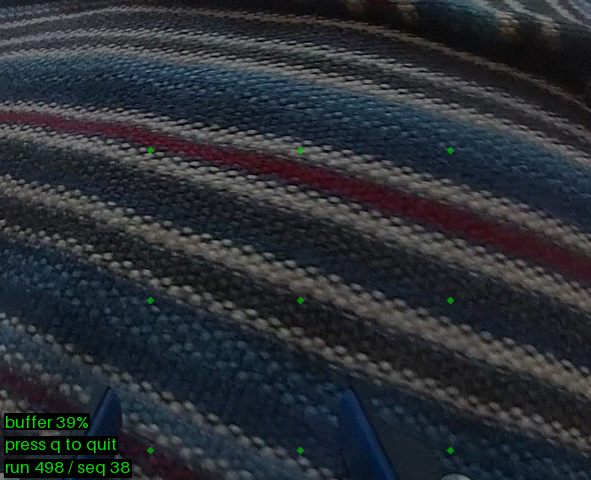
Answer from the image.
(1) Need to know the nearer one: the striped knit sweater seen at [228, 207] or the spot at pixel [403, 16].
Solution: the striped knit sweater seen at [228, 207]
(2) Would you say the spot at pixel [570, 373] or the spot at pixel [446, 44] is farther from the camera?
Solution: the spot at pixel [446, 44]
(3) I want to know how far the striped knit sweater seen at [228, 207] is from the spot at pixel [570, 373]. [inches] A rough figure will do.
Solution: 5 inches
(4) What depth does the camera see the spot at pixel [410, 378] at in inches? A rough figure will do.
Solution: 5 inches
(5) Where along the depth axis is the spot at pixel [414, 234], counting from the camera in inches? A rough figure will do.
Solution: 6 inches
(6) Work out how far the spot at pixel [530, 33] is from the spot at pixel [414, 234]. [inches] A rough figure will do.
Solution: 5 inches
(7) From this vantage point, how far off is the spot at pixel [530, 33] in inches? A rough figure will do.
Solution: 7 inches
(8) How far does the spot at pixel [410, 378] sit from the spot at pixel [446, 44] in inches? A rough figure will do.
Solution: 6 inches
